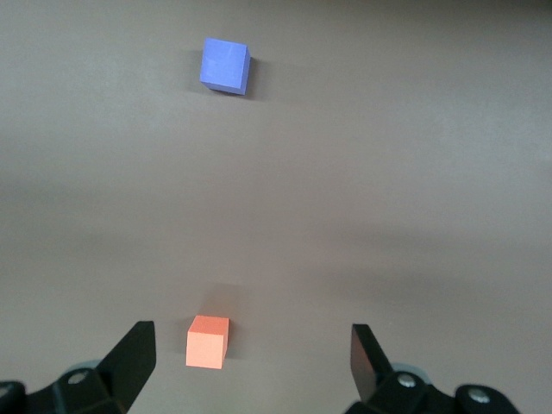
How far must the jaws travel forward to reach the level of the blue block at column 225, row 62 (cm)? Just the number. 33.5
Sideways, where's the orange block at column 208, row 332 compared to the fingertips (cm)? left: 10.2
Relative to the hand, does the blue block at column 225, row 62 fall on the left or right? left
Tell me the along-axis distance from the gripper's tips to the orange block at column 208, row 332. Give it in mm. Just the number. 373
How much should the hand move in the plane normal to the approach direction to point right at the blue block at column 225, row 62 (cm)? left: 6.0, then up: 22.9
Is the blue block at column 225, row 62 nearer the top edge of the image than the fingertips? yes
